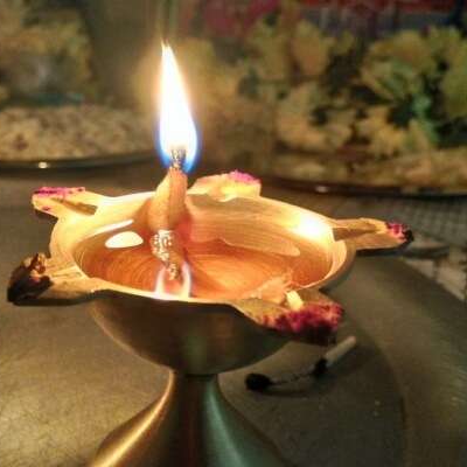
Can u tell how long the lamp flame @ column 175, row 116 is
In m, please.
0.034m
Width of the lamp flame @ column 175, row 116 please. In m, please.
0.008m
